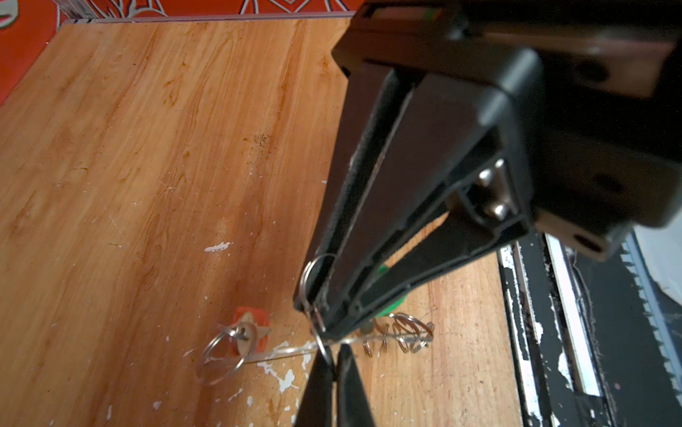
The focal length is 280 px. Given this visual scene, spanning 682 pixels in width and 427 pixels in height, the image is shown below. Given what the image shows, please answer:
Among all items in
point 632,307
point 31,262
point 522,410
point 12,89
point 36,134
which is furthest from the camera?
point 12,89

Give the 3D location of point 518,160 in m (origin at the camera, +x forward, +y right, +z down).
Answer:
(0.070, 0.044, -0.012)

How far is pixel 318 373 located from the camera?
8.1 centimetres

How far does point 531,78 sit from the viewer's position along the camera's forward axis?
0.057 meters

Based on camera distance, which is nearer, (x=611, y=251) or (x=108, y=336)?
(x=611, y=251)

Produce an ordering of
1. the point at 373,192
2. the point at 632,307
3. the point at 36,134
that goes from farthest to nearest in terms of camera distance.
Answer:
the point at 36,134 > the point at 632,307 > the point at 373,192

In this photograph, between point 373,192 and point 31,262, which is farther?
point 31,262

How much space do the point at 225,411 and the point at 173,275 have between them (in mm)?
136

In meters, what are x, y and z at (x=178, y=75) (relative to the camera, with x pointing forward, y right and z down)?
(0.418, -0.256, -0.203)

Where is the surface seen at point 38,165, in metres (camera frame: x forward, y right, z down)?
(0.363, -0.416, -0.062)

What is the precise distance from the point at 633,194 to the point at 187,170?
38.8cm

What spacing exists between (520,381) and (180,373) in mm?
303

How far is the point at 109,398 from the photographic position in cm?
25.3

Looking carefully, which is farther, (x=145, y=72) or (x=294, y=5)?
(x=294, y=5)

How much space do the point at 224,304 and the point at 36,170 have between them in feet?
1.108

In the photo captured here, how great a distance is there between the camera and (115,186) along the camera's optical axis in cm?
34.3

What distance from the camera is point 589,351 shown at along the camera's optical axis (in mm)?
253

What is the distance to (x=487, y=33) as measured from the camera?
0.224ft

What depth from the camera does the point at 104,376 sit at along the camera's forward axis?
261 millimetres

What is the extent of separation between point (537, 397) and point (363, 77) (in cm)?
28.8

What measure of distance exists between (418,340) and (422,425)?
60 millimetres

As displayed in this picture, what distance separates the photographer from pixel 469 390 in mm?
244

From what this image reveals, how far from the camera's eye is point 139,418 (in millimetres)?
246
